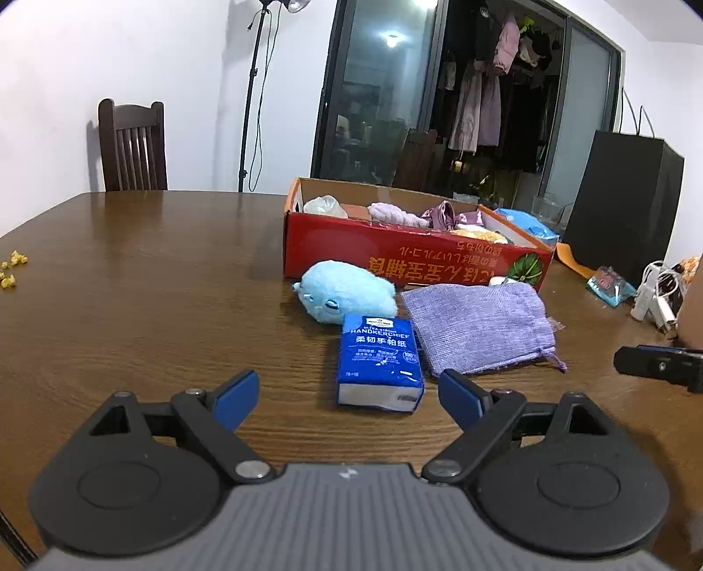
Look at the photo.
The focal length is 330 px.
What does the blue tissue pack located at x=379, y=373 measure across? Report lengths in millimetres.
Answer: Something like 53 millimetres.
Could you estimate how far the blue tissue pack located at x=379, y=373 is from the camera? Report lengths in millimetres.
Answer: It's about 195 millimetres away.
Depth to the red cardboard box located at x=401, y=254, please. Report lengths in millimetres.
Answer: Its depth is about 338 millimetres.
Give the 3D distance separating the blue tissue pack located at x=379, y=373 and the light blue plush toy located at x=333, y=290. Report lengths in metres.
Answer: ~0.091 metres
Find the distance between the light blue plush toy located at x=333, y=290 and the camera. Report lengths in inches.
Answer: Approximately 10.4 inches.
